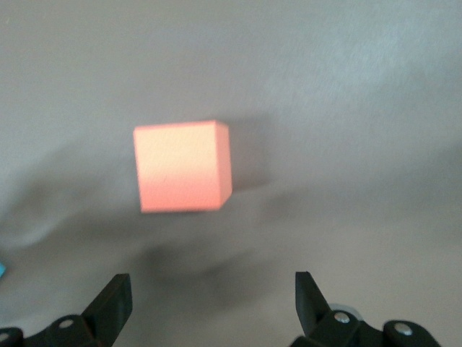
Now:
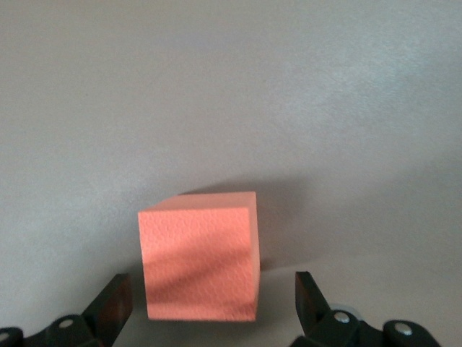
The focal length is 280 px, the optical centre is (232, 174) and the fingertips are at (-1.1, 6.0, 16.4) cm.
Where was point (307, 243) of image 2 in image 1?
[270, 170]
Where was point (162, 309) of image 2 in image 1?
[152, 203]
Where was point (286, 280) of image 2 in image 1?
[254, 200]
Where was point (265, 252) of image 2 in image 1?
[236, 177]
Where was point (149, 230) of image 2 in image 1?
[141, 142]
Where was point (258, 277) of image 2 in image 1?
[228, 191]
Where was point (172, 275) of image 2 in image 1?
[159, 177]
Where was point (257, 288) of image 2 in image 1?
[226, 198]
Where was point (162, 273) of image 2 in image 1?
[151, 174]
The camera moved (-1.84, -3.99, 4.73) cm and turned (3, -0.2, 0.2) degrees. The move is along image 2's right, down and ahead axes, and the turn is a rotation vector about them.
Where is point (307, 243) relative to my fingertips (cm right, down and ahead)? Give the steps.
Same point in image 1: (270, 170)
Lens distortion: small
With the camera's turn undone = (270, 170) rotated by (-3, 0.2, -0.2) degrees = (271, 185)
Shift in y = 185 - 243 = -58 px
Pixels from centre = 185 - 174 = 11 px
Depth = (focal length × move down - pixels from centre × move ahead) / shift = (280 × (-3.99) - 11 × 4.73) / (-58) = (-1117.2 - 52.03) / (-58) = -1169.23 / (-58) = 20.2 cm
Right of the camera = (x - centre x) × depth / focal length = (307 - 232) × 20.2 / 280 = 5.4 cm
Down from the camera = (y - centre y) × depth / focal length = (243 - 174) × 20.2 / 280 = 5.0 cm
From the fingertips = (right, down, depth) - fingertips = (5.4, 5.0, 20.2) - (-1.1, 6.0, 16.4) = (6.5, -1.0, 3.8) cm
If I closed now, would that point be between the fingertips? no
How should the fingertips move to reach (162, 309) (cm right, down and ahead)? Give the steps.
Same point in image 1: (152, 203)
Lens distortion: small
With the camera's turn undone = (152, 203) rotated by (-3, 0.2, -0.2) degrees = (153, 218)
Shift in y = 218 - 309 = -91 px
Pixels from centre = 218 - 174 = 44 px
Depth = (focal length × move down - pixels from centre × move ahead) / shift = (280 × (-3.99) - 44 × 4.73) / (-91) = (-1117.2 - 208.12) / (-91) = -1325.32 / (-91) = 14.6 cm
Right of the camera = (x - centre x) × depth / focal length = (162 - 232) × 14.6 / 280 = -3.6 cm
Down from the camera = (y - centre y) × depth / focal length = (309 - 174) × 14.6 / 280 = 7.0 cm
From the fingertips = (right, down, depth) - fingertips = (-3.6, 7.0, 14.6) - (-1.1, 6.0, 16.4) = (-2.5, 1.0, -1.8) cm
If I closed now, would that point be between the fingertips? maybe
